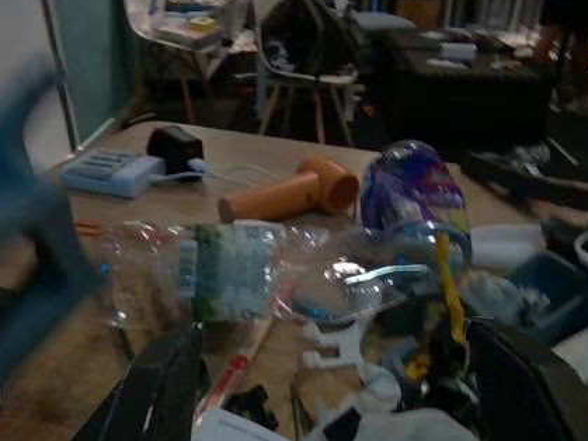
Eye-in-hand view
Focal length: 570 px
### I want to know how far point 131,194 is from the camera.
55.0 centimeters or so.

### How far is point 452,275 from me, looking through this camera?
It's about 33.4 centimeters away.

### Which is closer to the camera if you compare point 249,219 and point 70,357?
Should be point 70,357.

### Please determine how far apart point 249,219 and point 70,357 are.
~19.0 centimeters

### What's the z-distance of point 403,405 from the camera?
About 27.4 centimeters from the camera.

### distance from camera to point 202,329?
Estimated at 35.2 centimeters.

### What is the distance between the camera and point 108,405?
Around 8.0 centimeters.

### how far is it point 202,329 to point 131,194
That's roughly 24.0 centimeters.

